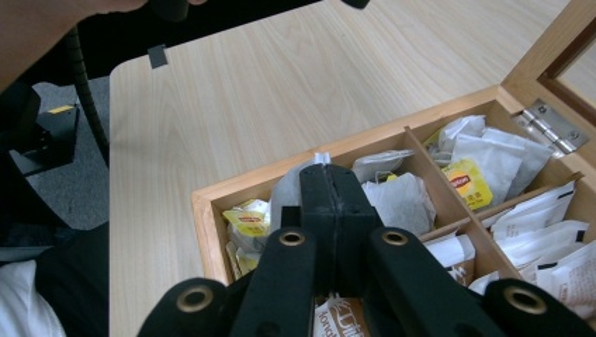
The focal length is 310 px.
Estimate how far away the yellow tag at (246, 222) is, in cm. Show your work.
Real size ≈ 1.5 cm
Edge pixels: (246, 211), (246, 235)
Size in pixels = 235 - 211 = 24 px
Depth = focal length * real size / size in pixels = 310 * 1.5 / 24 = 19.4 cm
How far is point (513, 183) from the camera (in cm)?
19.3
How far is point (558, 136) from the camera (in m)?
0.189
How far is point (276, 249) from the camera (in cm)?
6.7
